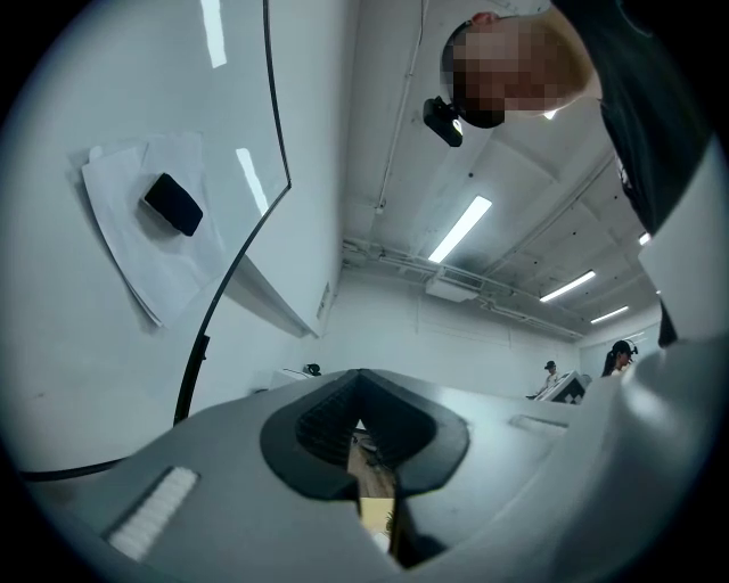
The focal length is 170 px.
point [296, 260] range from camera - 1.22 meters
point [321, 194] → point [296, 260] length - 0.62 meters
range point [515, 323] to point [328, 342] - 4.69 meters
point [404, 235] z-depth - 2.80 meters
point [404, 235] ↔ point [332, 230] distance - 1.35 meters
